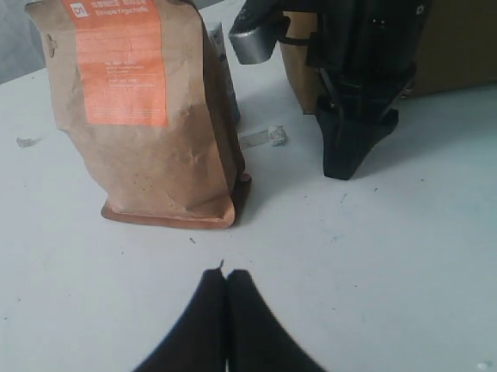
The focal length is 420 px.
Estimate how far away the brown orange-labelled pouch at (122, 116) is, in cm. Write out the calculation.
True size: about 10.5 cm
Endpoints: (66, 132), (224, 89)
Apparent size = sqrt((224 - 66)^2 + (132 - 89)^2) = 164 px
Distance = focal length * true size / apparent size = 420 * 10.5 / 164 = 26.9 cm
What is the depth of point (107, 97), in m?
0.25
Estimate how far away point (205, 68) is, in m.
0.24
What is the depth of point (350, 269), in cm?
27.6
